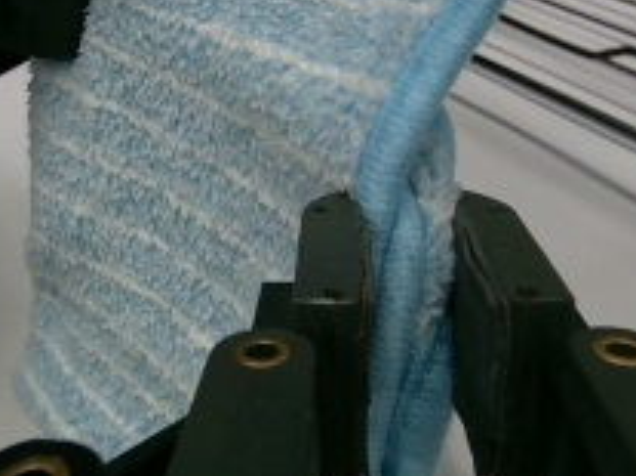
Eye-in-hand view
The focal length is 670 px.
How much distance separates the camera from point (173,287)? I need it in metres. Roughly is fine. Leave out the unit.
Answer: 0.15
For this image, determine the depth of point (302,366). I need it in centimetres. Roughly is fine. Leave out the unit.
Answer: 7
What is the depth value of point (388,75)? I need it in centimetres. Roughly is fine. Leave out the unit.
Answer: 9
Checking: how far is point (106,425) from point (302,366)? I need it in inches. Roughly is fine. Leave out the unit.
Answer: 5
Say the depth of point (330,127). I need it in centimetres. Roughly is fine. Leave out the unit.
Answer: 10
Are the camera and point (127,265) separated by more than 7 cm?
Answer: yes
